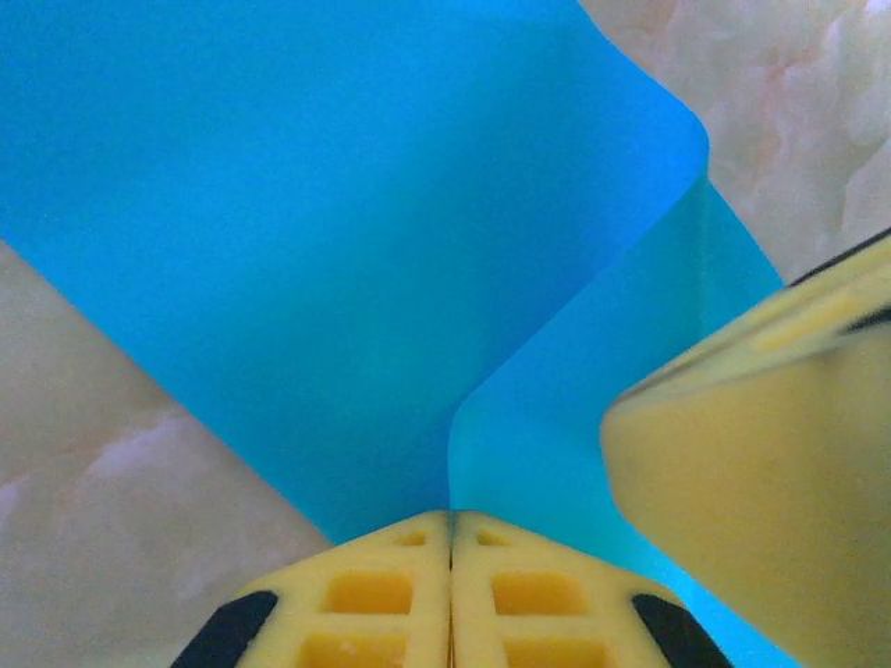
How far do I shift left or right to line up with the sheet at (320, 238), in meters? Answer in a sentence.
Lining my fingers up with the sheet at (320, 238) takes a sideways move of 0.022 m to the left.

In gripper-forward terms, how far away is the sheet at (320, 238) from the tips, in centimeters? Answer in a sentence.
The fingertips would come level with the sheet at (320, 238) after a forward move of 1.6 cm.

